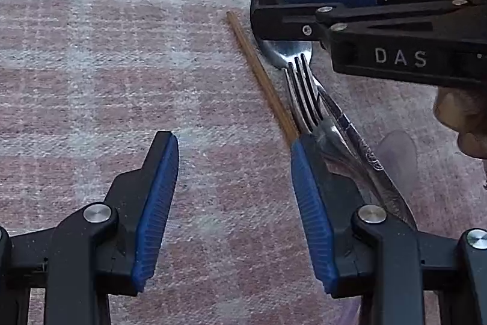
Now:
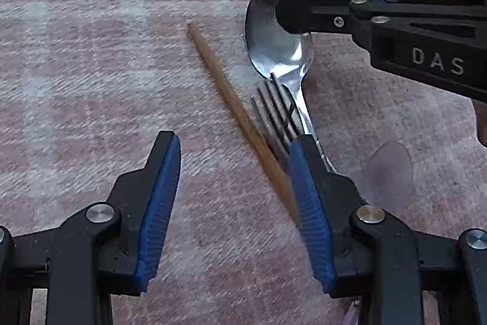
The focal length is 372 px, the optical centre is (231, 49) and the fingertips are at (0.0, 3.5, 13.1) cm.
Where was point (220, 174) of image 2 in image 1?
[244, 147]
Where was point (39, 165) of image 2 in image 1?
[80, 129]
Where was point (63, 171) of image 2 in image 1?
[103, 135]
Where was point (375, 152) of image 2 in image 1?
[382, 140]
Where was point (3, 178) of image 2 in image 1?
[45, 139]
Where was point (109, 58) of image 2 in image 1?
[147, 38]
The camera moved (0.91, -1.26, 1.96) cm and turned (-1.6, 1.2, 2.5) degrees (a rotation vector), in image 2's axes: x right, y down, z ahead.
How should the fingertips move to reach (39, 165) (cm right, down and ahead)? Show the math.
Match in image 1: (80, 129)
Lens distortion: too large to triangulate
Depth by eye ≈ 12.5 cm
Right of the camera ≈ -7.4 cm
Down from the camera ≈ 4.5 cm
From the fingertips = (right, down, depth) - fingertips = (-7.4, 4.5, 12.5) - (0.0, 3.5, 13.1) = (-7.4, 1.0, -0.6) cm
Between the fingers? no
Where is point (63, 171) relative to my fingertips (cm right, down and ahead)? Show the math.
Match in image 1: (103, 135)
Lens distortion: too large to triangulate
Depth by eye ≈ 12.8 cm
Right of the camera ≈ -6.6 cm
Down from the camera ≈ 4.7 cm
From the fingertips = (right, down, depth) - fingertips = (-6.6, 4.7, 12.8) - (0.0, 3.5, 13.1) = (-6.6, 1.2, -0.3) cm
Between the fingers? no
